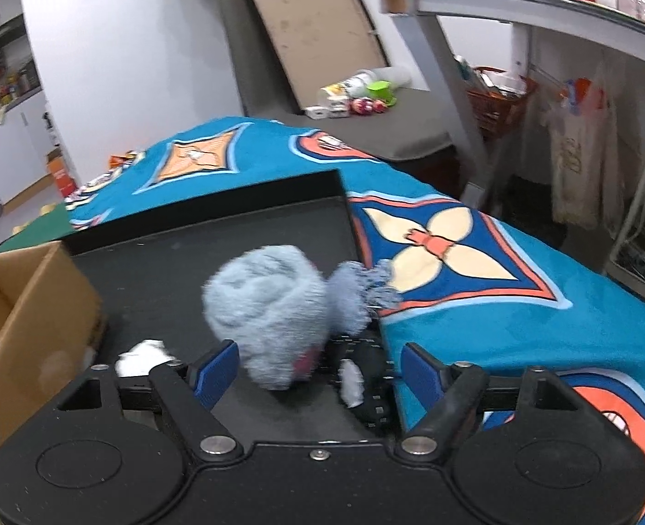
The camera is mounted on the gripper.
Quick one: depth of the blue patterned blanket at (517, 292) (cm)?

24.7 centimeters from the camera.

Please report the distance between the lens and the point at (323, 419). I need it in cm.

The camera is 20.2 centimeters from the point at (323, 419).

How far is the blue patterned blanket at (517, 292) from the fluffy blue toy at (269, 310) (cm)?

It comes to 19.7 centimeters.

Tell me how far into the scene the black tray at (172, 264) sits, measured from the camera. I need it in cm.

It's roughly 33.1 centimeters from the lens.

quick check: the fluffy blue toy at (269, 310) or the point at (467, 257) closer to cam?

the fluffy blue toy at (269, 310)

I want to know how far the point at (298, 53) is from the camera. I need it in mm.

Estimated at 721 millimeters.

